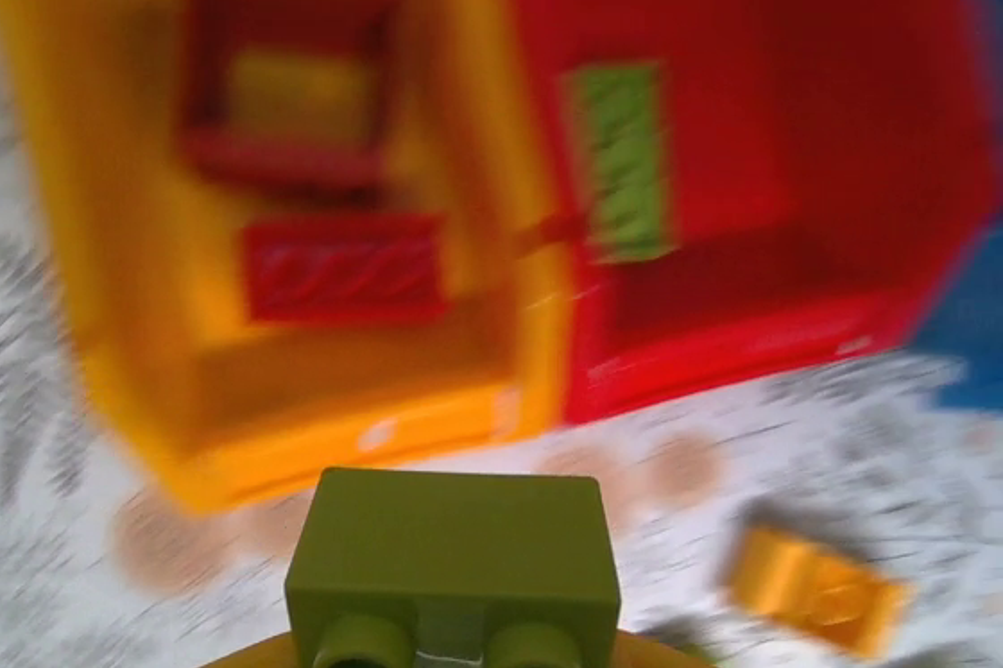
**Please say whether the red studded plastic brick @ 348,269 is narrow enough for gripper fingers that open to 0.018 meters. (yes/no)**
no

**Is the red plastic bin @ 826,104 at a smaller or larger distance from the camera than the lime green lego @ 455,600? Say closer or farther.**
farther

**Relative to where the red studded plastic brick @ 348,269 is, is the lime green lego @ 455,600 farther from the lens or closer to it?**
closer

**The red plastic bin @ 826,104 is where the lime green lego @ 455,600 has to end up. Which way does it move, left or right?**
right

